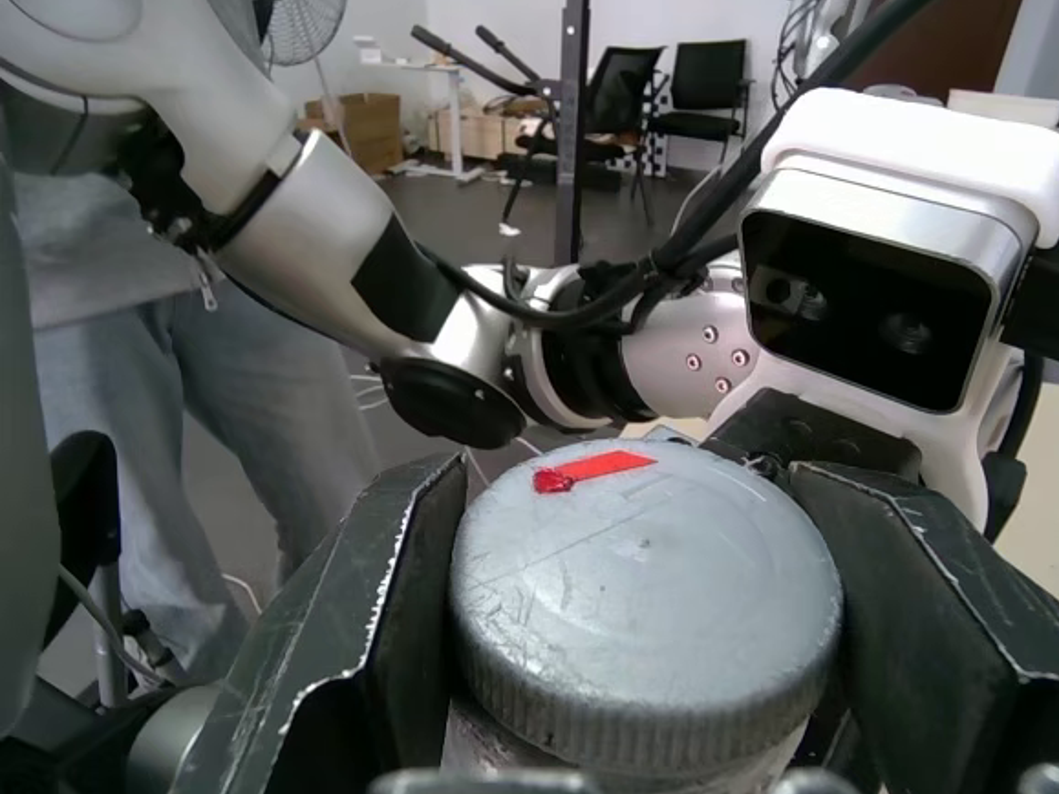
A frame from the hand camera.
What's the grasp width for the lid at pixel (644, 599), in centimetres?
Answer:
4.5
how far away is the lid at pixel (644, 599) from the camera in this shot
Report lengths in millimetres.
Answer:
76
